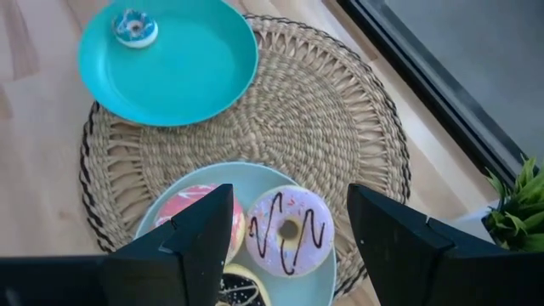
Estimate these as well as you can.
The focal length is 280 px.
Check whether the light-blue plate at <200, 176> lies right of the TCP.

no

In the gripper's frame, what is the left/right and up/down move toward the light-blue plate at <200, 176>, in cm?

Move the gripper 8.1 centimetres to the left and 6.4 centimetres down.

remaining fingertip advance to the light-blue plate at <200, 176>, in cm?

Around 15.3 centimetres to go.

